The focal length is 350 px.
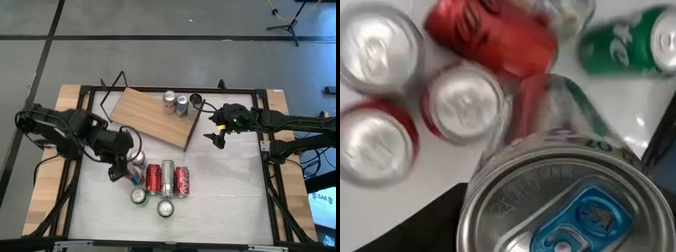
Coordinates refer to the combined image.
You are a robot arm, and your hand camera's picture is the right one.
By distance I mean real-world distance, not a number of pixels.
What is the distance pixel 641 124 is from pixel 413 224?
412mm

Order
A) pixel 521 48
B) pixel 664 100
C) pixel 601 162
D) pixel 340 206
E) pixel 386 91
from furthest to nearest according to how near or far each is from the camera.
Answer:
pixel 664 100, pixel 340 206, pixel 521 48, pixel 386 91, pixel 601 162

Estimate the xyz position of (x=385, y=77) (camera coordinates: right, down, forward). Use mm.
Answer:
(-82, -32, 229)

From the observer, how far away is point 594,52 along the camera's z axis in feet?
1.168

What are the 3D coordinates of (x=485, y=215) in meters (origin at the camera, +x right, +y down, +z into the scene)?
(-0.005, 0.021, 0.078)

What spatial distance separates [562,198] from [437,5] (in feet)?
0.842

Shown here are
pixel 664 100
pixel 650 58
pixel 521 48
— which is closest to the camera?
pixel 650 58

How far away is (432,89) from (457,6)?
94 mm

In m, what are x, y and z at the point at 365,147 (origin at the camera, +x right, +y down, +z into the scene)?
(-0.096, 0.014, 0.230)

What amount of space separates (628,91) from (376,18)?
12.19 inches

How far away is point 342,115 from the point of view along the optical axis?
0.229 metres

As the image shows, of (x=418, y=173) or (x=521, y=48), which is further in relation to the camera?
(x=418, y=173)

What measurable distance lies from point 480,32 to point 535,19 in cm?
6.2

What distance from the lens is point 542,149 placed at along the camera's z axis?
0.250ft

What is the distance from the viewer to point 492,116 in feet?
0.830

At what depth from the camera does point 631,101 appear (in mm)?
430

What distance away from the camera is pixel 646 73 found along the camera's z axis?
30.6 cm

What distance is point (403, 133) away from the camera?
0.777ft

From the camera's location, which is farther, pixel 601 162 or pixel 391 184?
pixel 391 184

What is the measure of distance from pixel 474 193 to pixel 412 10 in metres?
0.309

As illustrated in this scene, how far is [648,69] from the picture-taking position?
0.982 feet

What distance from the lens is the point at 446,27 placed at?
0.298 metres

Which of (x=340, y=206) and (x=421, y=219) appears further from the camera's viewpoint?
(x=340, y=206)
